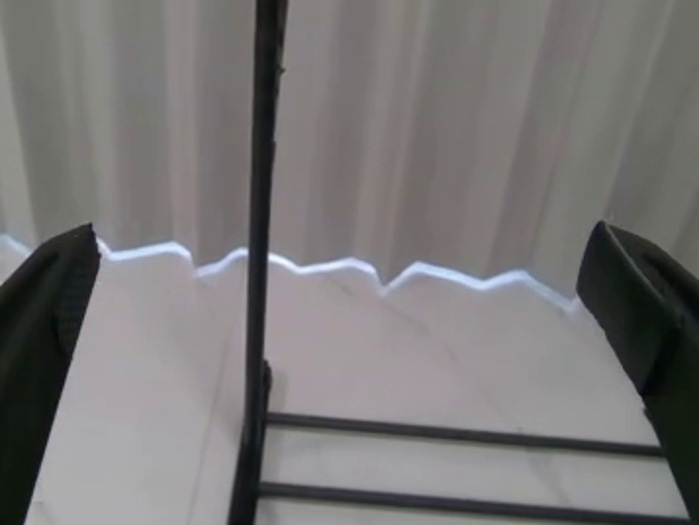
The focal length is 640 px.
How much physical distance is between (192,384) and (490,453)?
506 mm

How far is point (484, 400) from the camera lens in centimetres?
115.9

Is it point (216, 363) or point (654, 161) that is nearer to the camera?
point (216, 363)

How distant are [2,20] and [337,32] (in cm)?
63.2

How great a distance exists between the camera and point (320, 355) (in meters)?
1.200

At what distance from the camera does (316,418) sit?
103.6 cm

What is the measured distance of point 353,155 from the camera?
4.399ft

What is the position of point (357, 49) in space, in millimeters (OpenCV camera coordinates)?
(13, -408, 1225)

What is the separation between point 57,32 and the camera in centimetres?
118.6

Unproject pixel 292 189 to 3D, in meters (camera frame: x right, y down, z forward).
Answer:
(-0.125, -0.157, 1.367)

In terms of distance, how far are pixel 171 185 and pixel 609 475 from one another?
1004 millimetres

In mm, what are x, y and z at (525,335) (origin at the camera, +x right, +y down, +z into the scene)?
(356, 151, 1336)

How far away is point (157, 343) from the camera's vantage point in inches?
45.56

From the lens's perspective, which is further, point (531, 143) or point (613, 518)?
point (531, 143)

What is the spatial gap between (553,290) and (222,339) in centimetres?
76.1

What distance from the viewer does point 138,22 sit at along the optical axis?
1189 millimetres

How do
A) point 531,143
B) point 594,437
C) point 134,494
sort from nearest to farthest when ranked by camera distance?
point 134,494 < point 594,437 < point 531,143

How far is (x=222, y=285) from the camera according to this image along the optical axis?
4.394 ft

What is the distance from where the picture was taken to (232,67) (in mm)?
1226

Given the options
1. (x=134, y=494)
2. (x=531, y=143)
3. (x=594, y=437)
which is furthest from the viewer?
(x=531, y=143)

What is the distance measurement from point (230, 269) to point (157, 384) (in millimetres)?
378

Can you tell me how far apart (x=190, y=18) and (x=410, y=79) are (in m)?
0.432

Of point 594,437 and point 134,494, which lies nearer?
point 134,494
